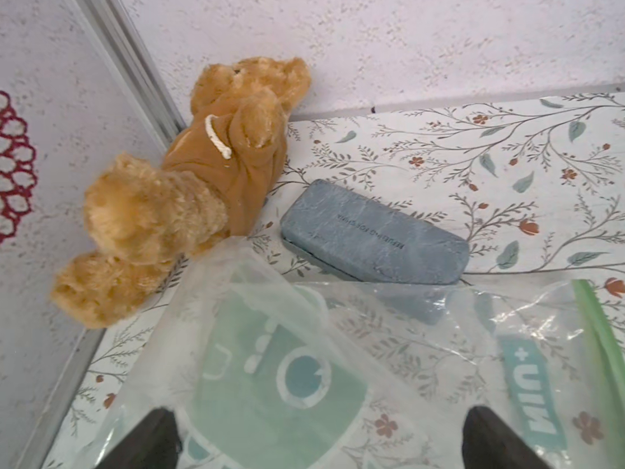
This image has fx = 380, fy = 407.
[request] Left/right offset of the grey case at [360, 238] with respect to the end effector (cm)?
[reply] 2.7 centimeters to the right
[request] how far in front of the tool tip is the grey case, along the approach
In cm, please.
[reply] approximately 21.6 centimeters
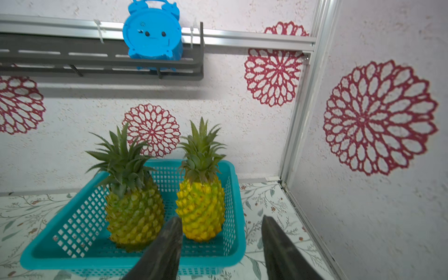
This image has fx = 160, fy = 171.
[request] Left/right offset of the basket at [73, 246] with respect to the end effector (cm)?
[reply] 30.2 centimeters to the left
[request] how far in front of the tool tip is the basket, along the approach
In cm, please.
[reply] approximately 12.6 centimeters
